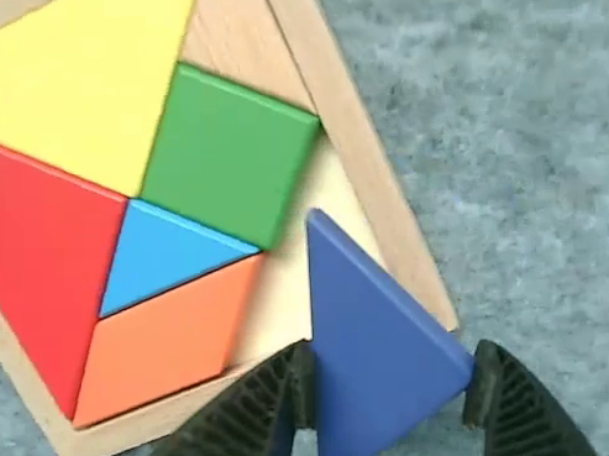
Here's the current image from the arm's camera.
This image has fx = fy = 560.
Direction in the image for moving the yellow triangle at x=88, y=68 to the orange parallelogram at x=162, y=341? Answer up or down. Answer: Down.
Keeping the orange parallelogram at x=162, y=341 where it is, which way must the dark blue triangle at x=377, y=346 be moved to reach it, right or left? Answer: Left.
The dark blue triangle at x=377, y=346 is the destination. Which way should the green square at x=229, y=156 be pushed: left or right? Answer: Right.
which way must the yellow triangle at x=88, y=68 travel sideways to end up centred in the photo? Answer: Right.
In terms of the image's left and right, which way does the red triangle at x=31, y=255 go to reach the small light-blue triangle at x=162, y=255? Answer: Right.
